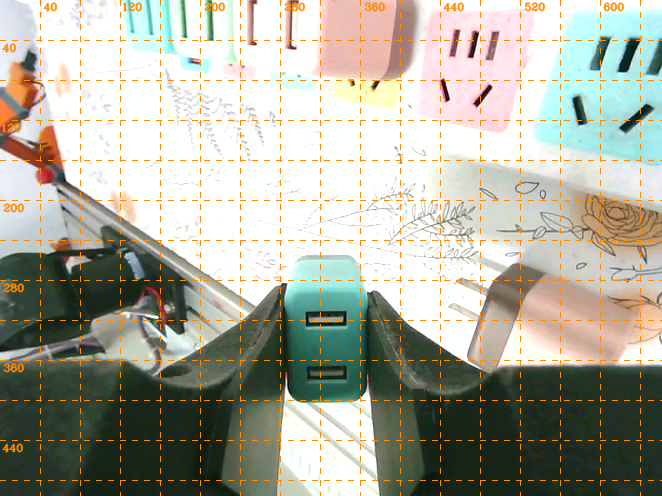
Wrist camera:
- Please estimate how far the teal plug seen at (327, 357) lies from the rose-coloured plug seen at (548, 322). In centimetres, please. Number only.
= 7.6
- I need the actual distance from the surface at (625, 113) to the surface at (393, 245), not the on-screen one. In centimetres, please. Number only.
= 11.8
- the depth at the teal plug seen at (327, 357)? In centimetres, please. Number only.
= 12.3
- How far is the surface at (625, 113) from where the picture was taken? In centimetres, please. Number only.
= 10.4
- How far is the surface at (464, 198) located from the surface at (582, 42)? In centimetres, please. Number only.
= 7.6
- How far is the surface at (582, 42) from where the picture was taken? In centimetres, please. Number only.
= 10.6
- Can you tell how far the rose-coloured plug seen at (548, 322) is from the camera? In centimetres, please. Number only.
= 13.6
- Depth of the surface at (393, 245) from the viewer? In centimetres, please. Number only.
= 20.7
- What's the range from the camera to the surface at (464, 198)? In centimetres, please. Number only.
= 17.3
